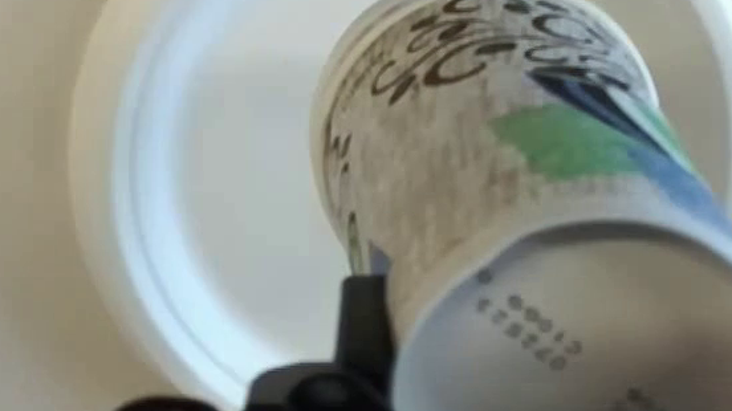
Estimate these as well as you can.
### What is the distance between the camera and the white plate @ x=186, y=145?
Roughly 0.326m

### Is the point at x=521, y=223 less than 0.3m away from where the picture was taken? Answer yes or no.
Yes

### The point at x=231, y=300 is it farther from camera than the point at x=655, y=134? Answer yes or no.
Yes

### What depth does the camera see the point at x=234, y=338 at?
Roughly 0.346m

### Could you estimate how far the point at x=25, y=219 is from the camera?
Roughly 0.335m

### Let me know the depth of the point at x=15, y=166.
Roughly 0.328m

### I'd like to know the distance between the point at x=234, y=338 and the white plate @ x=186, y=145.
Roughly 0.072m

### Compute the norm of the vector from the point at x=25, y=219 to the point at x=212, y=139.
Roughly 0.071m

